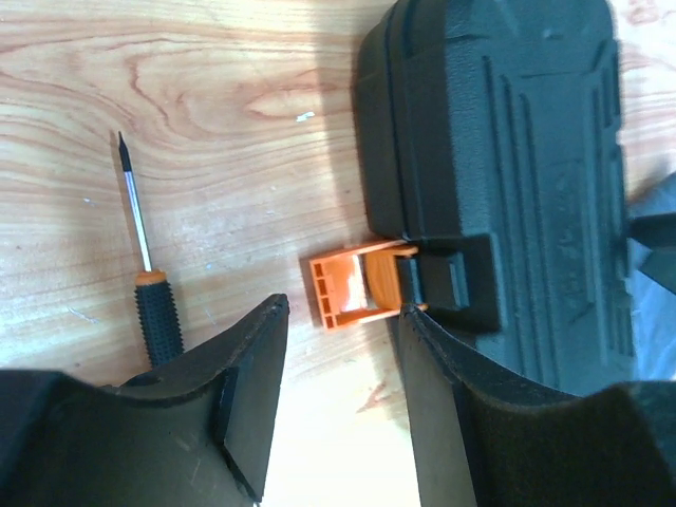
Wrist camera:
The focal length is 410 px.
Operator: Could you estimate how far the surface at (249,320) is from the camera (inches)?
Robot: 4.6
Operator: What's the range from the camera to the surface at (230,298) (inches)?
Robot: 6.9
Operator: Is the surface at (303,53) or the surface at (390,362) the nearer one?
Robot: surface at (303,53)
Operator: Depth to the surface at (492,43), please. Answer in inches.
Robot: 6.1
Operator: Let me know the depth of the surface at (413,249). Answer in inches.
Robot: 7.4
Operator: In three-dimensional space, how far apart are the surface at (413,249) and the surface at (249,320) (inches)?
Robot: 3.7
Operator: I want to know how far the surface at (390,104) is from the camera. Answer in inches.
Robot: 6.9
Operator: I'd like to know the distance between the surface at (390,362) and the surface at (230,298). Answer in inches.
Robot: 3.9
